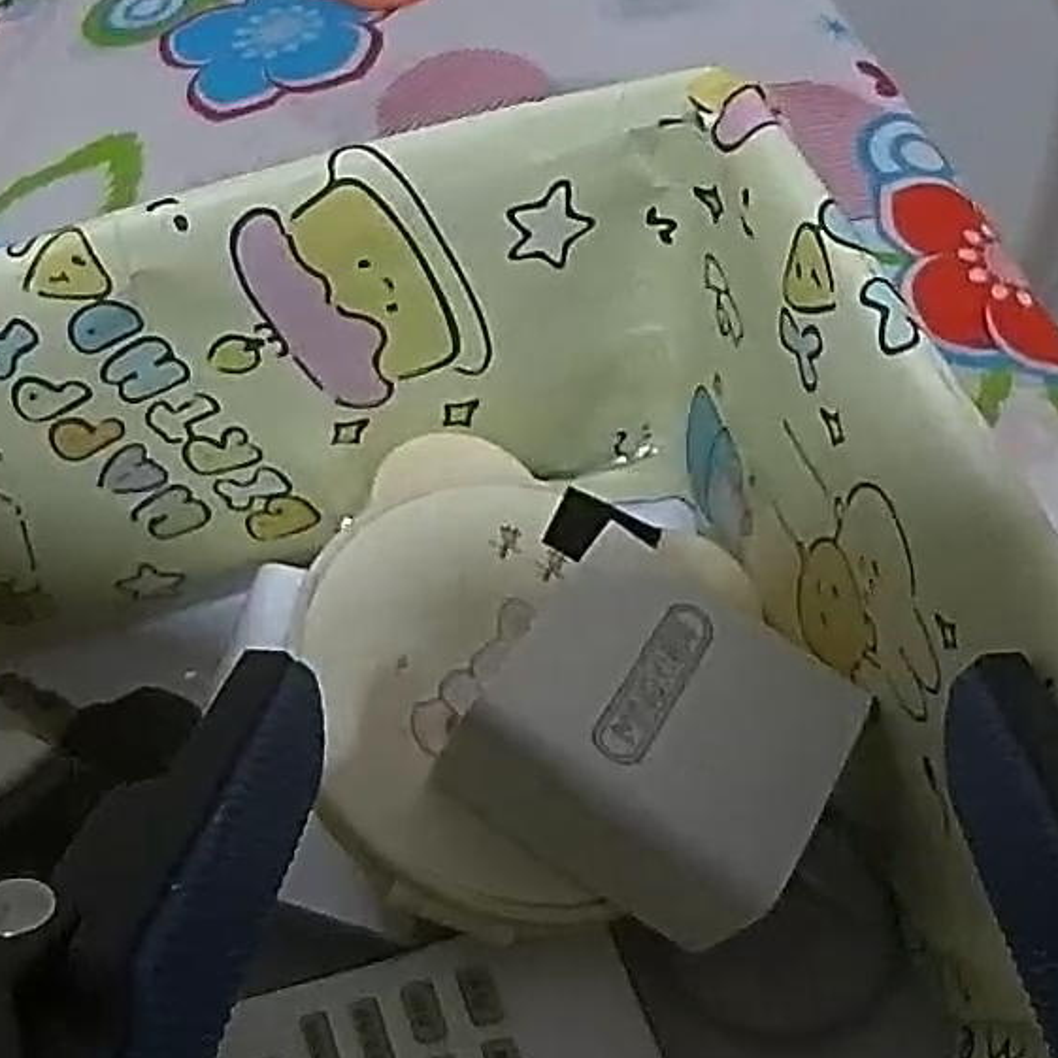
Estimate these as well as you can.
Give your best guess for how wide the white charger is. No need to be exact. Answer: About 5 cm.
Give an estimate of the distance between the yellow cartoon-print basket located at (78, 425) and the white charger located at (655, 740). No need to be exact. Answer: Close to 10 cm.
What's the depth to the white charger? No need to be exact. Answer: Estimated at 14 cm.
